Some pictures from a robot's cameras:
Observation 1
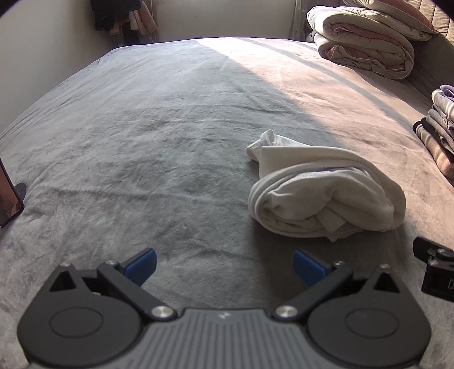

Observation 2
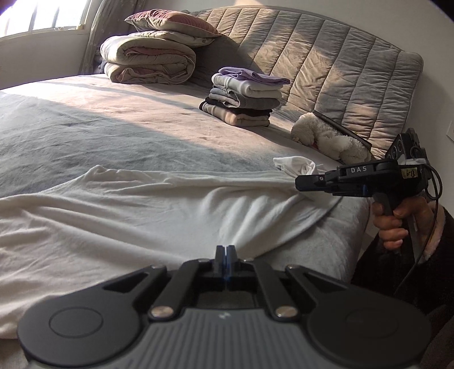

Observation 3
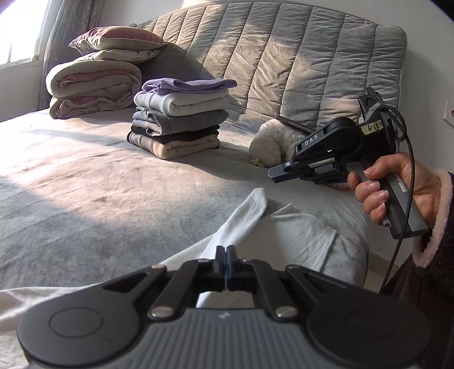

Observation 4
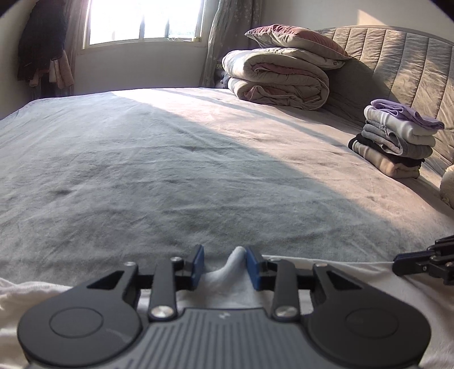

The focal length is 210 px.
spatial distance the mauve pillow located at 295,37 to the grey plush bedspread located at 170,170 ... 1.00 m
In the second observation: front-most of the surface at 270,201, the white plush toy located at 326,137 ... the surface at 270,201
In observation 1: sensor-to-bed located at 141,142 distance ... 0.33 m
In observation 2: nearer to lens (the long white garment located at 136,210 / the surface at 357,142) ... the long white garment located at 136,210
